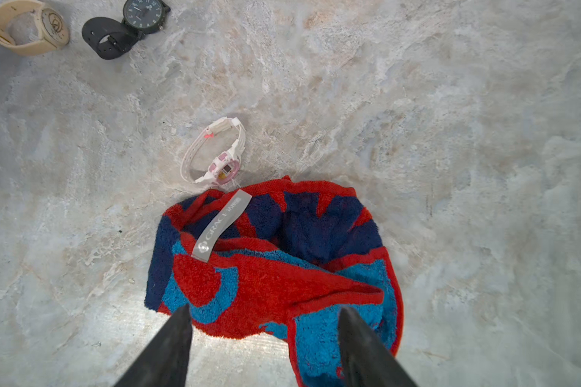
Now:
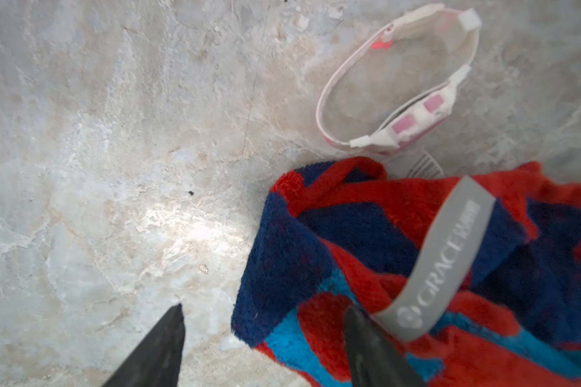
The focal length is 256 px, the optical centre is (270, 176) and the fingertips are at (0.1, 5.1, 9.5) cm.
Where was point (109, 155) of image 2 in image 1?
[67, 219]
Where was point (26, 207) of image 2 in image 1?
[4, 267]
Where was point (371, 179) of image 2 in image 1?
[216, 199]
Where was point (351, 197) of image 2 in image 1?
[207, 210]
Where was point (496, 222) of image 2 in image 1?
[266, 204]
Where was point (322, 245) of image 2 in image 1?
[179, 228]
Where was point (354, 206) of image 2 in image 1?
[208, 215]
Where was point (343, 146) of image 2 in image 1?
[199, 185]
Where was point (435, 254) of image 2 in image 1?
[215, 219]
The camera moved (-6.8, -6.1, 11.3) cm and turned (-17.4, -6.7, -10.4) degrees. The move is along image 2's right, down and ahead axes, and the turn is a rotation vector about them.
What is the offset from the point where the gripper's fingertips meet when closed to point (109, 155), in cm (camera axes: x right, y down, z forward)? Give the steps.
Match in image 1: (67, 219)
Lens distortion: small, but non-square pixels can throw off triangulation
Depth ≈ 15.2 cm
Right of the camera ≈ -9.5 cm
Down from the camera ≈ -1.1 cm
From the fingertips = (right, down, depth) − fingertips = (-9.5, -1.1, 15.2) − (0.1, 5.1, 9.5) = (-9.6, -6.2, 5.7) cm
Between the fingers? no
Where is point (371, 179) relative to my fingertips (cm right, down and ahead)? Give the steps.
Match in image 1: (216, 199)
Lens distortion: small
Corrected for the turn = (216, 199) rotated by (17.4, 6.7, 10.4) degrees = (250, 113)
Shift in x = 250 − 371 = -121 px
Pixels from centre = 250 − 270 = -20 px
Depth = (focal length × move right − pixels from centre × move ahead) / shift = (256 × (-6.8) − (-20) × 11.3) / (-121) = (-1740.8 − (-226)) / (-121) = -1514.8 / (-121) = 12.5 cm
Right of the camera = (x − centre x) × depth / focal length = (371 − 270) × 12.5 / 256 = 4.9 cm
Down from the camera = (y − centre y) × depth / focal length = (179 − 176) × 12.5 / 256 = 0.1 cm
From the fingertips = (right, down, depth) − fingertips = (4.9, 0.1, 12.5) − (0.1, 5.1, 9.5) = (4.8, -5.0, 3.0) cm
Between the fingers? no
